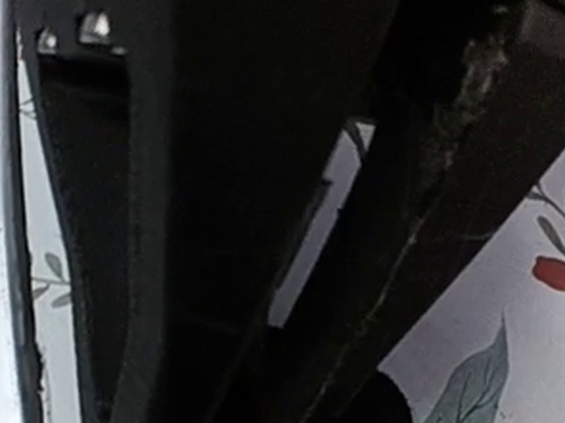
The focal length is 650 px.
From the viewpoint of this shot, is the point at [110, 100] under 18 cm away? Write 1 for yes and 0 for no. -> 1
Estimate how far from the lens the point at [46, 303] is. -> 11.7 cm.
Tell me if the point at [94, 400] is beyond 6 cm from the camera. Write 1 for yes and 0 for no. -> 1
